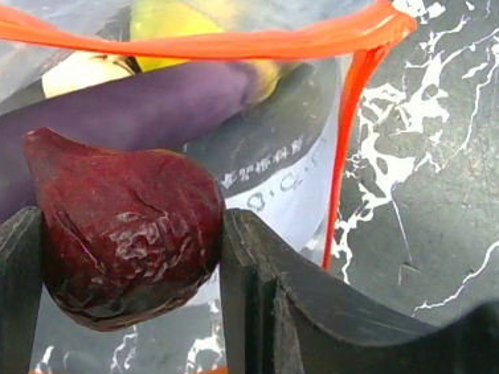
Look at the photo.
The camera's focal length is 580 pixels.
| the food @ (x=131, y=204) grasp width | 4.2cm |
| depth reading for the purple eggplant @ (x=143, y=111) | 16.5cm |
